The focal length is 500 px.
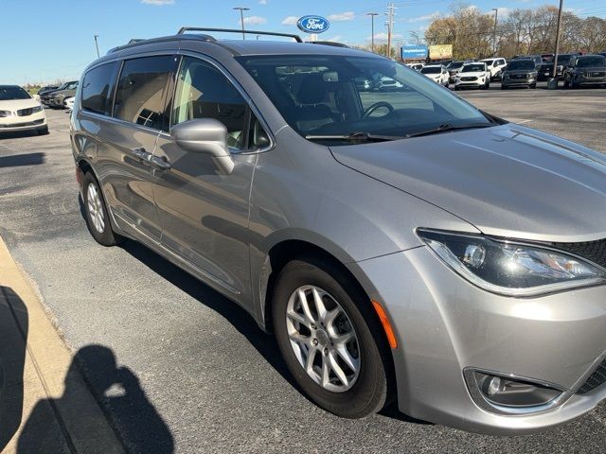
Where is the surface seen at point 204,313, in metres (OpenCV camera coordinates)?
(-0.70, 0.61, 3.56)

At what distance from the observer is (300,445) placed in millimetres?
2271

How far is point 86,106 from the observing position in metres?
4.93

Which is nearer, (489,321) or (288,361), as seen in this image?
(489,321)

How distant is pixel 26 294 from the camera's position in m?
3.97

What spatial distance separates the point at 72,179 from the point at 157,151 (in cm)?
631

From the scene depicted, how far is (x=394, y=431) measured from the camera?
232 centimetres

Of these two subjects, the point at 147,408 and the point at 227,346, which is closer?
the point at 147,408

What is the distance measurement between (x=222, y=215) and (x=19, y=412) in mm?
1426

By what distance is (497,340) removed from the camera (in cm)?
181

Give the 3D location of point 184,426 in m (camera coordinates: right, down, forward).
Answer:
(-0.57, 0.96, 2.42)

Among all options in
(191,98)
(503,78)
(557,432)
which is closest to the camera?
(557,432)

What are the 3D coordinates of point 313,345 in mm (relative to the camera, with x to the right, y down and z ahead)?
(53, 579, 2457)

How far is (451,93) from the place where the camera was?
12.3ft

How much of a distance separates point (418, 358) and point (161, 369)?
1.62 metres

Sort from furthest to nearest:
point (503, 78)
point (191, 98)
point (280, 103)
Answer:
1. point (503, 78)
2. point (191, 98)
3. point (280, 103)

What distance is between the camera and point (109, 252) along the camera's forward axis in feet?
16.2

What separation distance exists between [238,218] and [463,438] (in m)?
1.51

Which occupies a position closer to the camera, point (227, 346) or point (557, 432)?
point (557, 432)

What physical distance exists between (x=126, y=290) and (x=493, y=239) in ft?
10.0

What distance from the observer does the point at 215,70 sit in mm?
3010

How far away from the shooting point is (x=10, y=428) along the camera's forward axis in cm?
243

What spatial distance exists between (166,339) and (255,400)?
927mm
